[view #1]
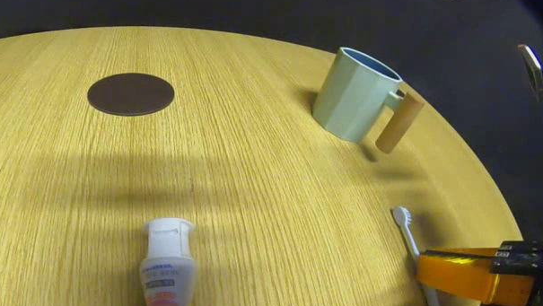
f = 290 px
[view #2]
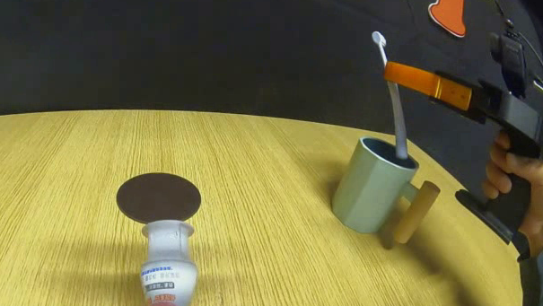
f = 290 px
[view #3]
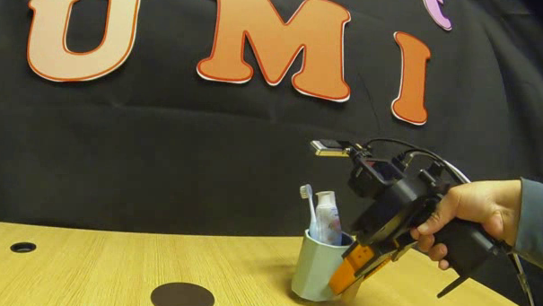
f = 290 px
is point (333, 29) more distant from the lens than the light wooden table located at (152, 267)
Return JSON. {"estimate": true}
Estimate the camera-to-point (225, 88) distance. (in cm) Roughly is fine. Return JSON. {"estimate_cm": 64}
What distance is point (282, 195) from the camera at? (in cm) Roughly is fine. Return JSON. {"estimate_cm": 71}
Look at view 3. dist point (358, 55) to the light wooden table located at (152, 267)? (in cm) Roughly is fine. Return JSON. {"estimate_cm": 81}
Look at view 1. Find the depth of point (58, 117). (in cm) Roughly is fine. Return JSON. {"estimate_cm": 20}
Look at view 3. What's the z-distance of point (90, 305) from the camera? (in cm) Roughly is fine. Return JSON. {"estimate_cm": 28}
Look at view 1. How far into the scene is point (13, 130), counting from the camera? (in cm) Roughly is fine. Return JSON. {"estimate_cm": 17}
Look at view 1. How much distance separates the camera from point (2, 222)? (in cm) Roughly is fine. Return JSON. {"estimate_cm": 11}
